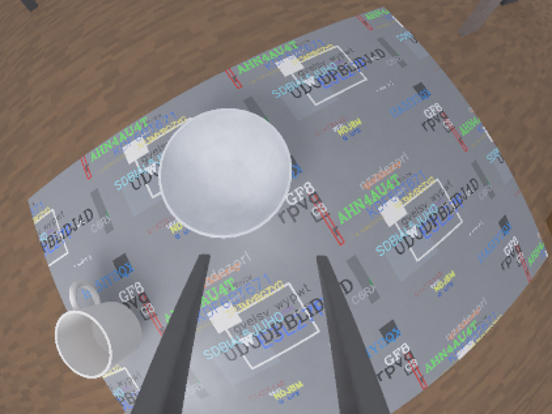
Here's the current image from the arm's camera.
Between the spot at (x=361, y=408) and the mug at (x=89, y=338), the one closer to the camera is the spot at (x=361, y=408).
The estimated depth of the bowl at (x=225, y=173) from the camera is 38.3 centimeters.
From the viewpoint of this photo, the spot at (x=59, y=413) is 100.9 centimeters away.
